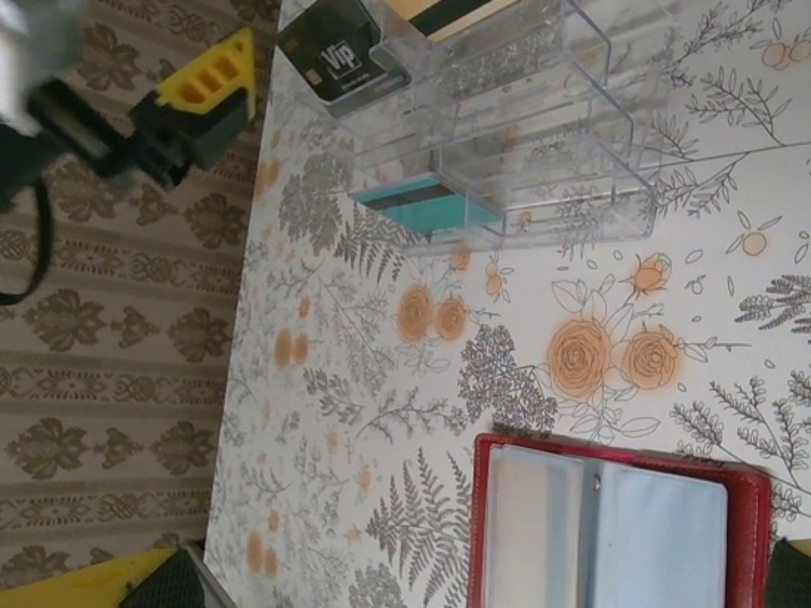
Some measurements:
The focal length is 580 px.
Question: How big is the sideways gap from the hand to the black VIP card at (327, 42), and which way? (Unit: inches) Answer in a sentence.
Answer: In the left-right direction, the black VIP card at (327, 42) is displaced from the claw by 3.2 inches left.

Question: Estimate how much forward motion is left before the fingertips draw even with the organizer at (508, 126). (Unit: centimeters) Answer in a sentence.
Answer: Moving straight along its axis, the tool tip reaches the level of the organizer at (508, 126) after 30.2 centimeters.

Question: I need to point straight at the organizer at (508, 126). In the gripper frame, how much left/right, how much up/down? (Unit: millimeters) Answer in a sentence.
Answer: The sideways and vertical offset from the gripper's axis to the organizer at (508, 126) is 19 millimeters right and 48 millimeters up.

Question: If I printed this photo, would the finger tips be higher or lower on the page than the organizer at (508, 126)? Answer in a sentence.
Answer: In the photo, the finger tips appear lower than the organizer at (508, 126).

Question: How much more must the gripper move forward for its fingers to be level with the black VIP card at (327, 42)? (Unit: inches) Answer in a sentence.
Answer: Counting only the direction the gripper points, the black VIP card at (327, 42) is ahead of the jaw tips by 11.4 inches.

